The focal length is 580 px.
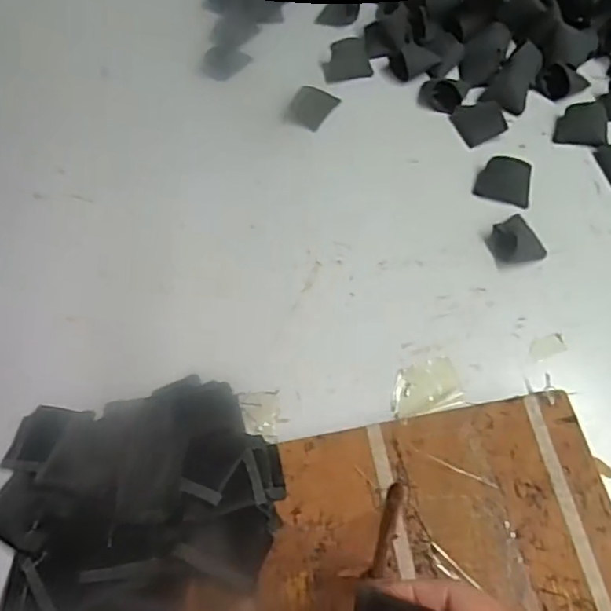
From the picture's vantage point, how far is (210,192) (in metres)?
0.514

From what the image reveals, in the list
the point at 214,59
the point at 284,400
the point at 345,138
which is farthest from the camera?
the point at 214,59

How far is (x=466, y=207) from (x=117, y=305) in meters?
0.301

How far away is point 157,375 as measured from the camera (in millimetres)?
426

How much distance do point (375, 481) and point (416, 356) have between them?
0.326 ft

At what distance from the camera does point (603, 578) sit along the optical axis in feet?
1.111

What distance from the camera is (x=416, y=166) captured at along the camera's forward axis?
0.515m

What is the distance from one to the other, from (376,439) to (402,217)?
7.77 inches

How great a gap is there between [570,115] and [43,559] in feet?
1.786

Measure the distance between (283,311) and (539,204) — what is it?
0.770 feet

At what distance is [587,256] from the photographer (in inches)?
18.22

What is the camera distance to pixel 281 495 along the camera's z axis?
0.369 metres

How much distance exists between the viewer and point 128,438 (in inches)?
14.89

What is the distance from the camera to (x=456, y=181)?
50.2 cm

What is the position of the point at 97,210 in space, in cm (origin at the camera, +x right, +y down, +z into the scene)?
(-18.4, -8.4, 50.8)

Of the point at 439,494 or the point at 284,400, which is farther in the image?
the point at 284,400

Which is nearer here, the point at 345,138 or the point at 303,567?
the point at 303,567

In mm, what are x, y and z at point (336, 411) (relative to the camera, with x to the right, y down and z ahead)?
(22, 76, 411)

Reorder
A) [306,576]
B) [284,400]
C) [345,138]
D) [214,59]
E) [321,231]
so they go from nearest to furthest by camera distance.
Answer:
1. [306,576]
2. [284,400]
3. [321,231]
4. [345,138]
5. [214,59]

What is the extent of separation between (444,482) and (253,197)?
0.932ft

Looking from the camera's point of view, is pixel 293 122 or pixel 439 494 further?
pixel 293 122

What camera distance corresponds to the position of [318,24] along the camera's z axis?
1.987 feet

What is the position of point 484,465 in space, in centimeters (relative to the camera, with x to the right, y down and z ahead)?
(11.6, 10.4, 37.4)
